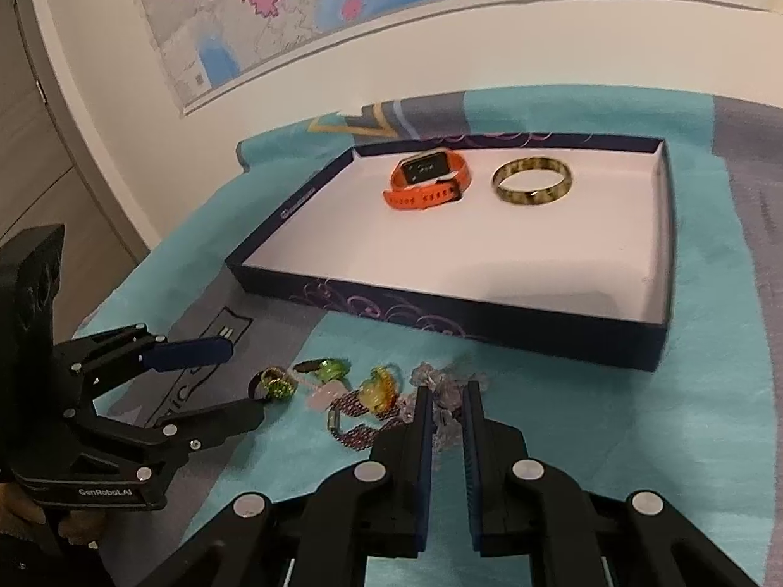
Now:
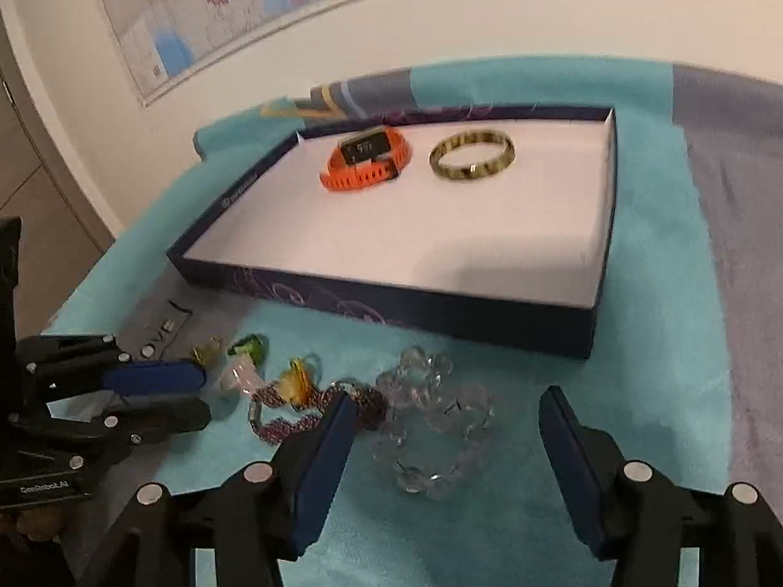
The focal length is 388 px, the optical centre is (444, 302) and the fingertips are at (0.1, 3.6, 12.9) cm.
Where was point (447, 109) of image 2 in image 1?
[505, 135]
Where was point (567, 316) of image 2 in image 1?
[637, 332]
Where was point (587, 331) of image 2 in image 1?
[655, 346]
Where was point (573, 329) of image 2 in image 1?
[643, 344]
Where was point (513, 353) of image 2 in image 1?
[587, 366]
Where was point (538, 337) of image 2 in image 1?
[614, 351]
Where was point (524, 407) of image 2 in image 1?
[599, 415]
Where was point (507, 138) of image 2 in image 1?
[565, 166]
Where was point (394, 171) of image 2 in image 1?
[457, 192]
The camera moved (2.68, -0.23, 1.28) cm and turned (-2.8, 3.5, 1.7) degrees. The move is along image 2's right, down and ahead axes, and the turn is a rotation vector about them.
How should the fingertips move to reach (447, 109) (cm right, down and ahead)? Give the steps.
Same point in image 1: (505, 135)
Lens distortion: too large to triangulate
Estimated depth ≈ 27.7 cm
Right of the camera ≈ 0.2 cm
Down from the camera ≈ -15.0 cm
From the fingertips = (right, down, depth) - fingertips = (0.2, -15.0, 27.7) - (0.1, 3.6, 12.9) = (0.1, -18.6, 14.8) cm
Between the fingers? no
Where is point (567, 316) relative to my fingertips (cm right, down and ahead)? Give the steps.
Same point in image 1: (637, 332)
Lens distortion: too large to triangulate
Estimated depth ≈ 13.0 cm
Right of the camera ≈ 4.3 cm
Down from the camera ≈ 0.5 cm
From the fingertips = (right, down, depth) - fingertips = (4.3, 0.5, 13.0) - (0.1, 3.6, 12.9) = (4.2, -3.1, 0.1) cm
Between the fingers? no
